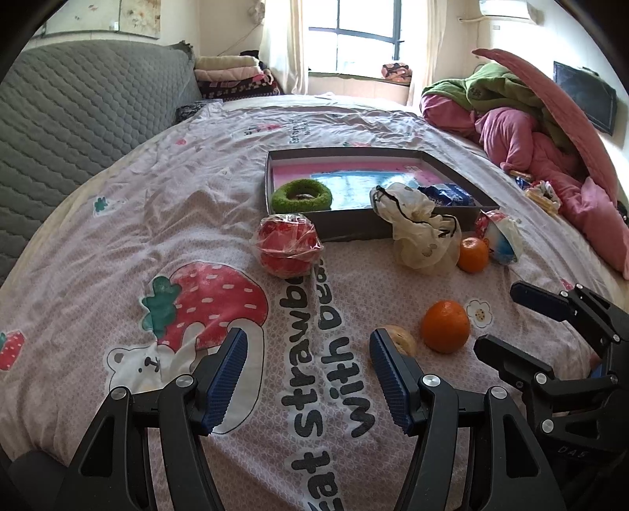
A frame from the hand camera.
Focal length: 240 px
Between pixel (221, 175) and pixel (181, 354), what's the distance?
(A) 28.5 centimetres (B) 57.2 centimetres (C) 115.0 centimetres (D) 14.2 centimetres
=> (A)
Between pixel (234, 165) and pixel (459, 371), what's the distance?
(A) 19.5 centimetres (B) 42.5 centimetres (C) 201.9 centimetres (D) 92.6 centimetres
=> (B)
Between pixel (498, 368) and pixel (273, 309), what's the distance?
(A) 3.6 centimetres (B) 9.7 centimetres (C) 16.0 centimetres (D) 5.9 centimetres
=> (C)
Of the two, pixel (273, 309) and pixel (234, 165), which is closest to the camera?
(A) pixel (273, 309) (B) pixel (234, 165)
=> (A)
Seen from the camera, which is farther off, pixel (181, 354) or pixel (498, 368)?
(A) pixel (498, 368) (B) pixel (181, 354)
=> (B)
In terms of distance from the camera, does pixel (393, 439) exceed pixel (459, 371)?
(A) Yes (B) No
=> (B)
how about pixel (221, 175), is it farther than 20 centimetres from the camera
(A) No (B) Yes
=> (B)
